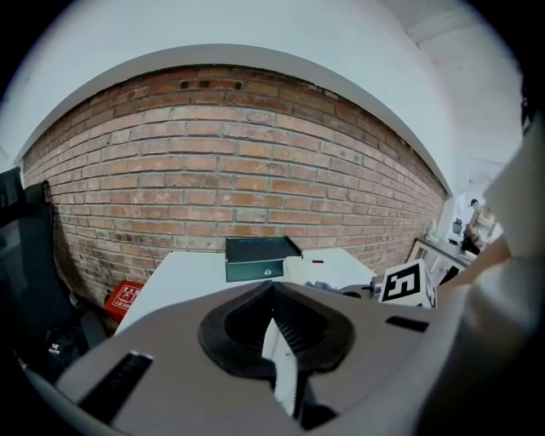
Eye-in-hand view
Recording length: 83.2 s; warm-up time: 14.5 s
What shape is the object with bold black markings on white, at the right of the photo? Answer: Boxy, like a cube
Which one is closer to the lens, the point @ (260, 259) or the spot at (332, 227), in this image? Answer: point @ (260, 259)
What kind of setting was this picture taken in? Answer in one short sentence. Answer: It was taken indoors, in a room with a wall of exposed brick.
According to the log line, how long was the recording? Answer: 83.2 s
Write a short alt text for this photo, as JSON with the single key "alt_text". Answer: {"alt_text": "Wide-angle view from a gripper facing a white table with a dark green box on it, in front of a brick wall"}
